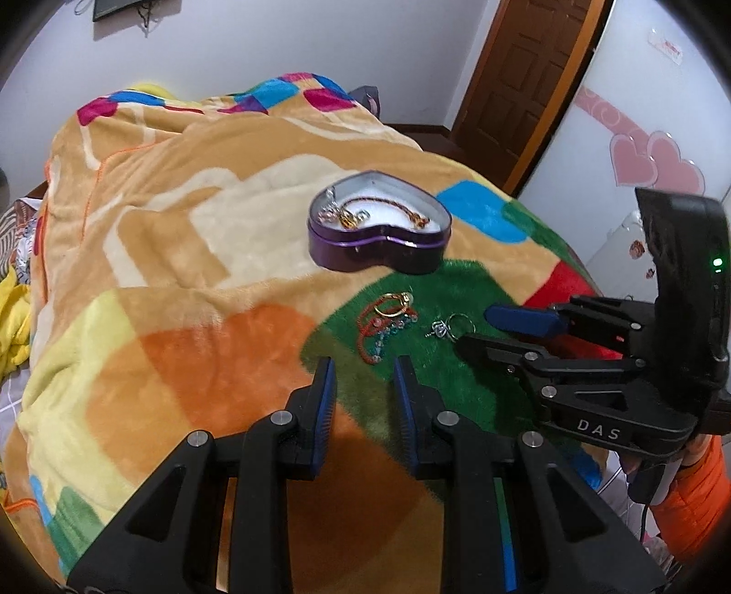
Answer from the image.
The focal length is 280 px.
1. Can you tell how far point (x=295, y=65) is from the camera?
about 103.8 cm
2. Can you tell how far point (x=138, y=369) is from the camera?
about 9.6 cm
3. Can you tell how far point (x=341, y=73) is from the camera?
about 120.2 cm
